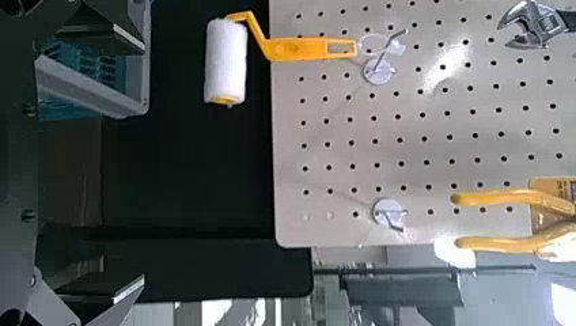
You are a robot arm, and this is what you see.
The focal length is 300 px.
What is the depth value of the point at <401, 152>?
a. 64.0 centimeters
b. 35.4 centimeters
b
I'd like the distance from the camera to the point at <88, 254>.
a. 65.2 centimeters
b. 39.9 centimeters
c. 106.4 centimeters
b
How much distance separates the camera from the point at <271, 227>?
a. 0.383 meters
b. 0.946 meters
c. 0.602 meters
a
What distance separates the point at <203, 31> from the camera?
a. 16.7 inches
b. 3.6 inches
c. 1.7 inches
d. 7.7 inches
a
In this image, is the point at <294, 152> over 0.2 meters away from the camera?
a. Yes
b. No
a
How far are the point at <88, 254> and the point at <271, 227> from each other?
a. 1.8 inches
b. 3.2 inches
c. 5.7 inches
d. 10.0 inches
d
